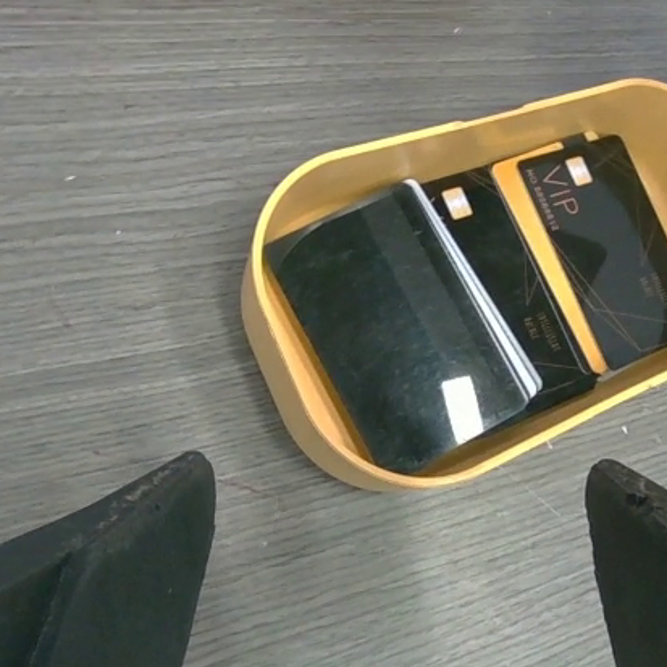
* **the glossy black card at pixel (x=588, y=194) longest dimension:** 84 millimetres.
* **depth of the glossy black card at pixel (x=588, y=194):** 265 millimetres.
